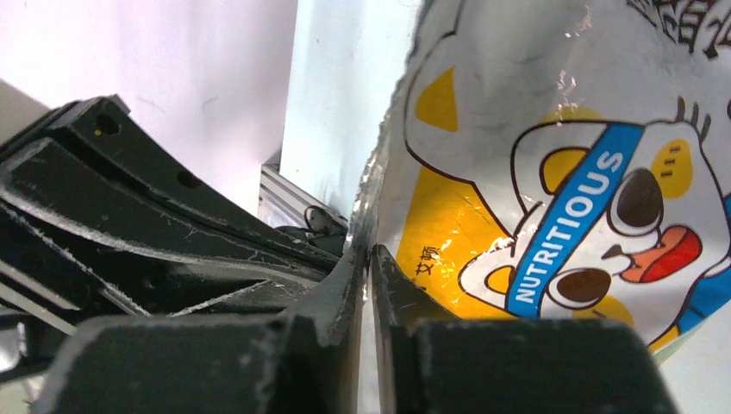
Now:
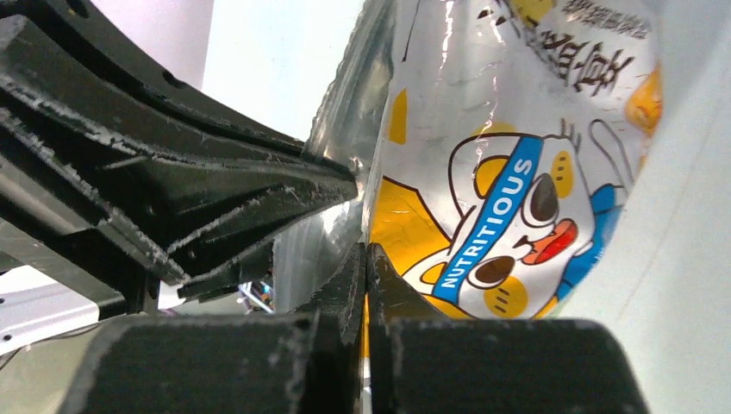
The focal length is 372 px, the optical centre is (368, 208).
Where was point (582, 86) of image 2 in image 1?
[718, 51]
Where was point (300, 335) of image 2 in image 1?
on the gripper
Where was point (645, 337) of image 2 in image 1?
out of view
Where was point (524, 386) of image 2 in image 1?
on the gripper
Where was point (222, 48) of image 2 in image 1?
[306, 48]
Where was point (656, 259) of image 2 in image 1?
out of view
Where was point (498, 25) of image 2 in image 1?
out of view
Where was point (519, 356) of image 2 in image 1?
on the gripper
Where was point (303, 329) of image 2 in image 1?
on the gripper
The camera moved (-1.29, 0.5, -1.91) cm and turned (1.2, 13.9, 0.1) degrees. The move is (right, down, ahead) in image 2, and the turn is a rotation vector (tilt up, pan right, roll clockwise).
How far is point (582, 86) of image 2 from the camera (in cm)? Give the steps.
In image 1: (718, 51)
Lens distortion: small
Without the rotation = (718, 51) rotated by (-1.2, -13.9, -0.1) degrees = (575, 84)
Shift in x = 575 - 582 = -7 px, too small to triangulate
Depth by eye: about 17.9 cm
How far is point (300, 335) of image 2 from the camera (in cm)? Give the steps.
In image 1: it moves with the camera, so can't triangulate
Depth by eye: about 3.3 cm
